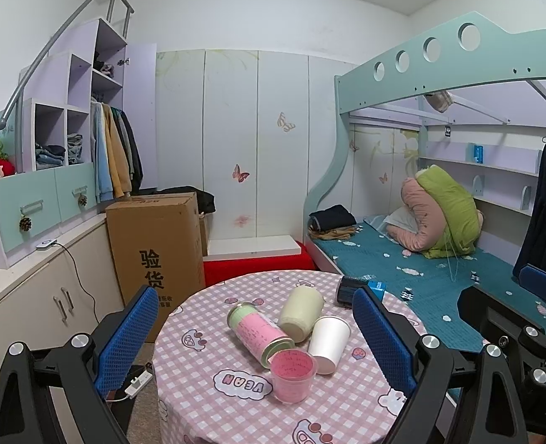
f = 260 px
What's the front-to-back distance from the checked cloth located at <238, 428> to pixel <122, 70>, relative to the camera, in meters?
=> 1.10 metres
distance camera pixel <338, 272>
(Unit: meters)
=> 1.41 metres
Where along the depth axis is pixel <54, 231>, counting from the camera, in meters?
=> 0.77 metres
From the viewpoint of this shot, is pixel <238, 20> under 4 metres away? Reply YES or NO.
=> YES
Could you figure out which of pixel <352, 408> and pixel <124, 104> is farther away?
=> pixel <124, 104>
Checking: how far is pixel <458, 261> from my camera right now, in meters?
=> 1.32 metres
From the checked cloth located at <238, 428>, how far is pixel <122, 70>, in meters?
=> 2.04 metres
need distance pixel <54, 231> to pixel <458, 261>
(Unit: meters)
=> 2.18 metres
